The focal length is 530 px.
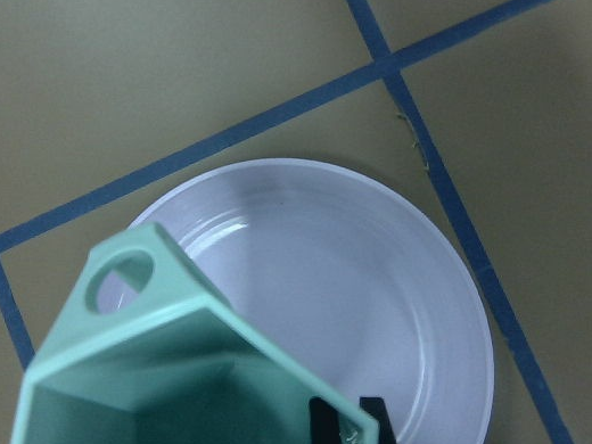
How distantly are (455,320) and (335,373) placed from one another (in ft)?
0.21

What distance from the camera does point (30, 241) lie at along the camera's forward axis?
29.2 cm

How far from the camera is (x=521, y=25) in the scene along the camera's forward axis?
0.896ft

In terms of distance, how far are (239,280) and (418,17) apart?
0.545 ft

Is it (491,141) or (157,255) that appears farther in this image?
(491,141)

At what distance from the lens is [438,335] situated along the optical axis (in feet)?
0.83

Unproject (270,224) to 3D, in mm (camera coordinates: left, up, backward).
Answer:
(13, -2, -270)

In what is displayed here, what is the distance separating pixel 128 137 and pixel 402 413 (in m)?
0.20

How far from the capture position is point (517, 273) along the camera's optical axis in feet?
0.87

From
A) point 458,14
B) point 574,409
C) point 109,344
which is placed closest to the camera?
point 109,344

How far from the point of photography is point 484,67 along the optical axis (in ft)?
0.90

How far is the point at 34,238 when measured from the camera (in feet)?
0.96

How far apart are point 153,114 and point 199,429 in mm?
170

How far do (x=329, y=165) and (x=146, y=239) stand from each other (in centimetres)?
12.7

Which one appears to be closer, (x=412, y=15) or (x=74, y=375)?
(x=74, y=375)

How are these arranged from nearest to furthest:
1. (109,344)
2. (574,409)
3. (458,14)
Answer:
(109,344) → (574,409) → (458,14)

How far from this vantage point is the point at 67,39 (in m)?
0.30

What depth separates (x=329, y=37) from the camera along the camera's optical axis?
0.930ft

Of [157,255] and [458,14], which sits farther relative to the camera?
[458,14]

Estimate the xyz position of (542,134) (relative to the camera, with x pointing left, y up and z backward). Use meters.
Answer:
(-0.125, 0.044, -0.268)

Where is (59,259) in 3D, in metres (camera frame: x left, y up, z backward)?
(0.129, -0.020, -0.290)

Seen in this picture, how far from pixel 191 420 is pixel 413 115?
0.597 ft

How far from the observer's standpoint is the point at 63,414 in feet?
0.42
